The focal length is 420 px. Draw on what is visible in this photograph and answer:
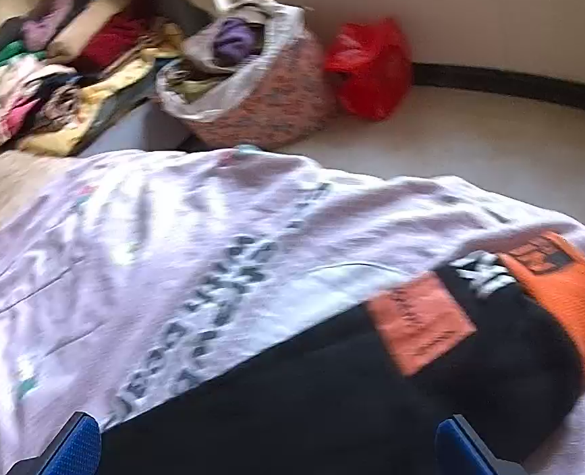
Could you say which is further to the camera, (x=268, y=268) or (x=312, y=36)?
(x=312, y=36)

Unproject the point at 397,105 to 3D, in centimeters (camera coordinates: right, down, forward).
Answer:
(36.0, -46.1, 134.4)

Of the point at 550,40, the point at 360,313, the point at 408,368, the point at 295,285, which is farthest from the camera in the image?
the point at 550,40

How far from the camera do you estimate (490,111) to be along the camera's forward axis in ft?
3.908

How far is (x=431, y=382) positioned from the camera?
0.168m

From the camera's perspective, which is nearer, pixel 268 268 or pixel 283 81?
pixel 268 268

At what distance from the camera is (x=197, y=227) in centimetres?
32.5

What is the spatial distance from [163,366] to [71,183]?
40.7cm

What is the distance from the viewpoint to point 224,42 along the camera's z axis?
1.221m

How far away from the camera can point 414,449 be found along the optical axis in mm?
150

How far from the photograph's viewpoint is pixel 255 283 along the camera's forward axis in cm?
25.3

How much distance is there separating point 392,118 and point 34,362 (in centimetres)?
126.0

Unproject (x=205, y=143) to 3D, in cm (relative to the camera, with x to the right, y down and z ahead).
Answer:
(-28.9, -32.5, 136.2)

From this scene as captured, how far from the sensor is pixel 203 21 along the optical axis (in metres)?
1.448

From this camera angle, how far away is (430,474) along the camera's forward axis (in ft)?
0.464

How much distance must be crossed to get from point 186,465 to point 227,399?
0.041m

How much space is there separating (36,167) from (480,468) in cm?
90.9

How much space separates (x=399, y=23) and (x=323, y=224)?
50.65 inches

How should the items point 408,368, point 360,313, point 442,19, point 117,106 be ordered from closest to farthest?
point 408,368, point 360,313, point 442,19, point 117,106

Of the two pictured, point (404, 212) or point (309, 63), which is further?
point (309, 63)

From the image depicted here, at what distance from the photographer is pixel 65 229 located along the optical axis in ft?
1.433

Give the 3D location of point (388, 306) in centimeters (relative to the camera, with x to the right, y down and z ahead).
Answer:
(5.0, 3.5, 20.7)

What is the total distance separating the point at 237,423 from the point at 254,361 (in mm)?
36
